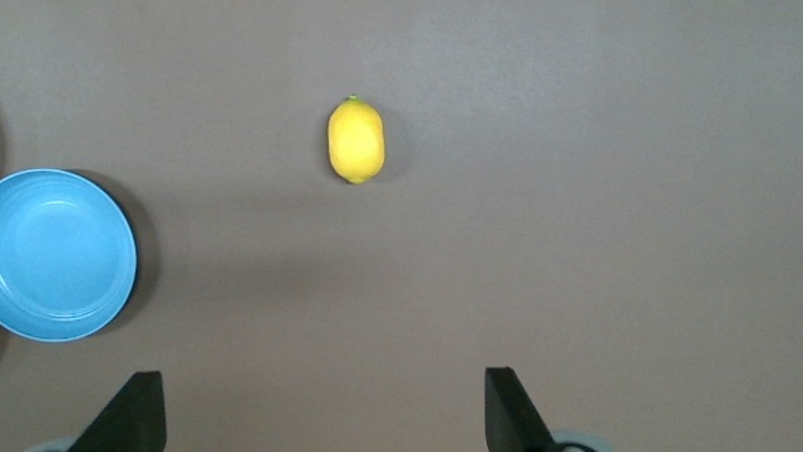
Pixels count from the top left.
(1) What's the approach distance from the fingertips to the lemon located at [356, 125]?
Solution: 40.0 centimeters
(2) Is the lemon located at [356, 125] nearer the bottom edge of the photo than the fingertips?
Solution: no
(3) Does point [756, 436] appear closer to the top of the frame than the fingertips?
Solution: no
